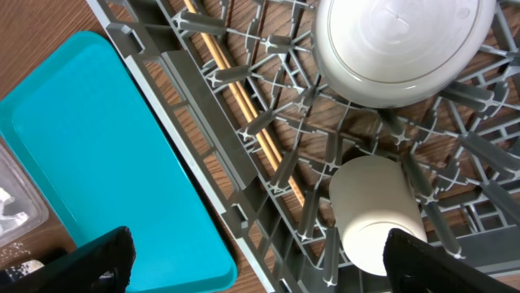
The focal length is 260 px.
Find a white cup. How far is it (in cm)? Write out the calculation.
Position in the image: (374, 204)
Opposite edges: (337, 226), (416, 203)
Span in pixels = sqrt((416 - 337)**2 + (226 - 203)**2) = 82 px
Physical span ~ 6.0 cm
Depth = focal length * physical span / span in pixels = 260 * 6.0 / 82 = 19.0 cm
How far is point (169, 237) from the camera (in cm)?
41.8
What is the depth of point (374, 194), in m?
0.194
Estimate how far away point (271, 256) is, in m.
0.301
